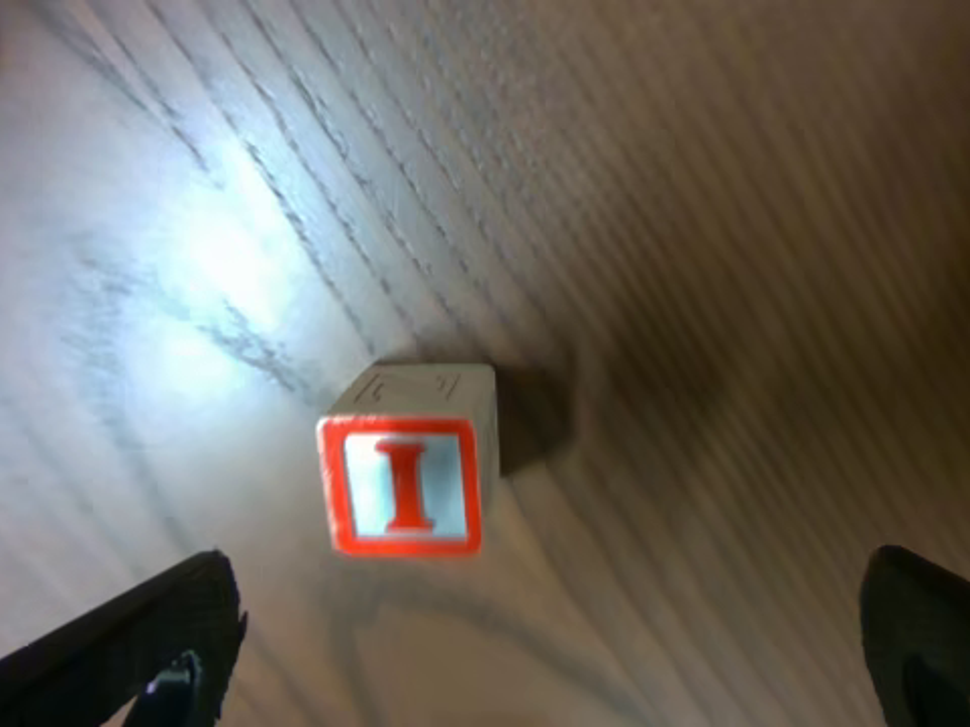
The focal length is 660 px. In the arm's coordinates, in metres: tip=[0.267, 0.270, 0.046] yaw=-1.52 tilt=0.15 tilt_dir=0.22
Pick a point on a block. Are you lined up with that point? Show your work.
Block: pixel (409, 445)
Spot straight below the gripper: (546, 440)
Error right in the picture ≈ -0.024 m
Error up in the picture ≈ 0.011 m
Picture right, in the arm's axes = (cos(yaw), sin(yaw)) = (cos(-1.52), sin(-1.52)) = (0.051, -0.999)
Picture up, in the arm's axes = (-sin(yaw), cos(yaw)) = (0.999, 0.051)
Move = error right × picture right + error up × picture up = -0.024 × (0.051, -0.999) + 0.011 × (0.999, 0.051) = (0.010, 0.025) m
Goal = tip + move = (0.267, 0.270) + (0.010, 0.025) = (0.277, 0.295) m
Length of the move = √(0.010² + 0.025²) = 0.027 m
Lined up (within 0.02 m)? 0.027 ≥ 0.02, so no
